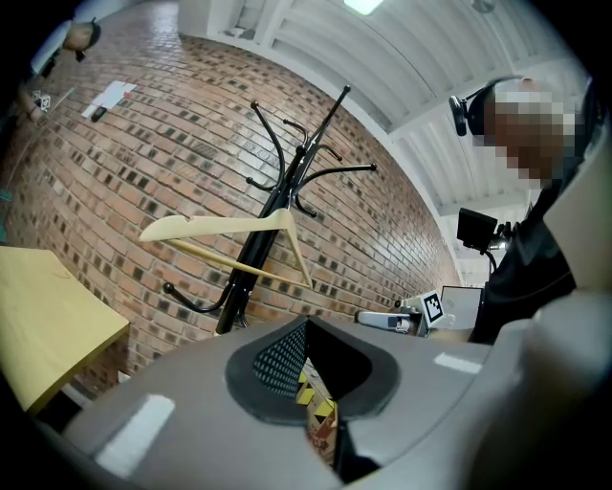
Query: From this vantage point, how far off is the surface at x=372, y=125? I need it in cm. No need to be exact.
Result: Around 102 centimeters.
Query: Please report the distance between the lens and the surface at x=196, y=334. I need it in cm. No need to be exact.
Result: Somewhere near 41 centimeters.
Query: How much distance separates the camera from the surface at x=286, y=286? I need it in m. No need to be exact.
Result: 0.59 meters or so.
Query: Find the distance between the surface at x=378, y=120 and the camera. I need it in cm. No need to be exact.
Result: Looks like 110 centimeters.
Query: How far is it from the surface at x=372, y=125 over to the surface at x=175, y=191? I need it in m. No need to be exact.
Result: Just about 1.53 meters.
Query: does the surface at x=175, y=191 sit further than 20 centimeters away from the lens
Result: yes
